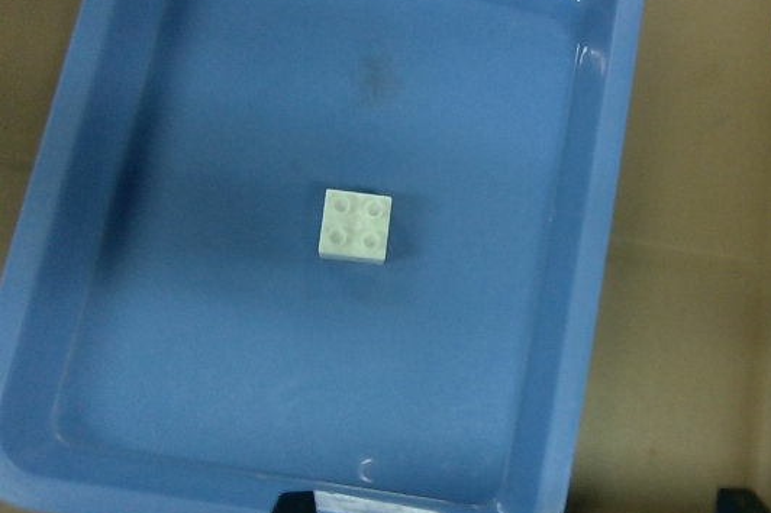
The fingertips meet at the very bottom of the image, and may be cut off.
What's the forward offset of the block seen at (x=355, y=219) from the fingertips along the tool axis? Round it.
0.18 m.
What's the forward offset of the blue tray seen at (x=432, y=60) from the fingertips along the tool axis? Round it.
0.23 m.
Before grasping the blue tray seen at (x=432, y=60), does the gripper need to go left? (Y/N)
Y
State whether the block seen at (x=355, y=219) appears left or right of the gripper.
Left for the block seen at (x=355, y=219).
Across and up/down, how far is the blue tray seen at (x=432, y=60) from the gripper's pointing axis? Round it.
Shift 0.03 m left and 0.14 m up.
